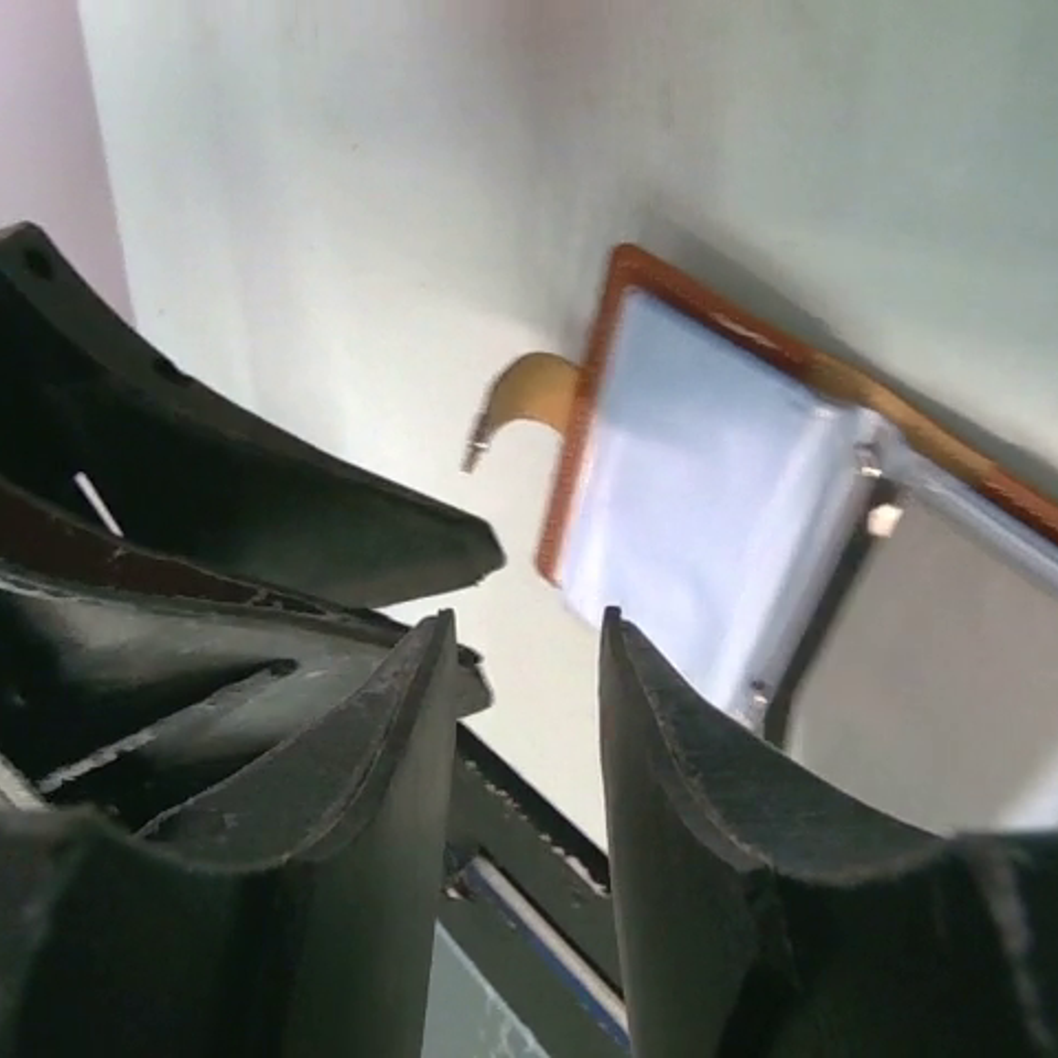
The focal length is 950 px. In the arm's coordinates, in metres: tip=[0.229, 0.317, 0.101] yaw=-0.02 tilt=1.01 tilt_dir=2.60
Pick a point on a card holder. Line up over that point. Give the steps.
Card holder: pixel (763, 501)
Spot straight below the gripper: (865, 505)
Gap right in the picture ≈ -0.027 m
Gap up in the picture ≈ -0.009 m
Picture right, in the arm's axes = (cos(yaw), sin(yaw)) = (cos(-0.02), sin(-0.02)) = (1.000, -0.020)
Picture up, in the arm's axes = (-sin(yaw), cos(yaw)) = (0.020, 1.000)
Move = gap right * picture right + gap up * picture up = -0.027 * (1.000, -0.020) + (-0.009) * (0.020, 1.000) = (-0.027, -0.008) m
New position = tip + move = (0.229, 0.317) + (-0.027, -0.008) = (0.202, 0.309) m
Length of the move = sqrt((-0.027)^2 + (-0.008)^2) = 0.028 m
Already lined up (within 0.02 m)? 0.028 >= 0.02, so no
